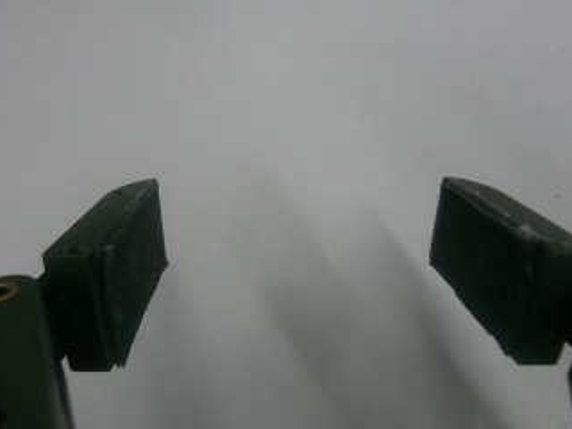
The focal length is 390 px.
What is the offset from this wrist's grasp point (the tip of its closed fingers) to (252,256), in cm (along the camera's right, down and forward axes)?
(-1.6, 0.8, 2.1)

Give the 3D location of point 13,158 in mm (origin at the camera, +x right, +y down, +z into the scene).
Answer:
(-123, -26, 170)

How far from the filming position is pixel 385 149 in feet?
0.47

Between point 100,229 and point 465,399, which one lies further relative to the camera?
point 465,399

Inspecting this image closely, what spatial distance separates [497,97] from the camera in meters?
0.14

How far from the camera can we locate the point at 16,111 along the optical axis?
0.18 metres

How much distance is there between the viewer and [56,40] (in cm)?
19.7

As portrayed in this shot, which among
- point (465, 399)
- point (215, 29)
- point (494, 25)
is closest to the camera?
point (465, 399)

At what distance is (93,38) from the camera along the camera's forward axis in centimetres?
19.3

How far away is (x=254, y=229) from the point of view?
0.451ft

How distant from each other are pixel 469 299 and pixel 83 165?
0.15 m

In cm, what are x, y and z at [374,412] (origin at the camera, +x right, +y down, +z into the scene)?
(2.5, 5.5, 10.9)

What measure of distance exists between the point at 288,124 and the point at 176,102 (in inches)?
2.05

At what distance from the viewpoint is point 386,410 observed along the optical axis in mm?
108

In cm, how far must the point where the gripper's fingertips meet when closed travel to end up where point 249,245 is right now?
2.9

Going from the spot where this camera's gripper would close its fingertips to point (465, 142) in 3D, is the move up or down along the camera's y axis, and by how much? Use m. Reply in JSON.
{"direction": "up", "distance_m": 0.032}

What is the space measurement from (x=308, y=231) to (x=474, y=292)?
0.06 metres

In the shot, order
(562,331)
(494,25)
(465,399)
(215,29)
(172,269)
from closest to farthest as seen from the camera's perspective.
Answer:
(562,331) → (465,399) → (172,269) → (494,25) → (215,29)

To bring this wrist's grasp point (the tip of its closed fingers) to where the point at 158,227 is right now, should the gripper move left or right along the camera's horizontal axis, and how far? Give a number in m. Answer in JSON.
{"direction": "left", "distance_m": 0.038}

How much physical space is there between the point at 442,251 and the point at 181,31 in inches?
6.22

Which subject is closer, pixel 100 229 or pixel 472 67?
pixel 100 229

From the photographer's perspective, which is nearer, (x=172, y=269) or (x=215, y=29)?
(x=172, y=269)

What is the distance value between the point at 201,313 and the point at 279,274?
0.03 metres

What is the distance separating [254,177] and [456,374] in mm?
91

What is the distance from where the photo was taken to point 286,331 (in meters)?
0.12

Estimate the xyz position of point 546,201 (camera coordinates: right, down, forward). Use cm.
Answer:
(8.2, -0.4, 12.6)

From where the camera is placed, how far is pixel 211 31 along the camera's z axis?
18.0 centimetres
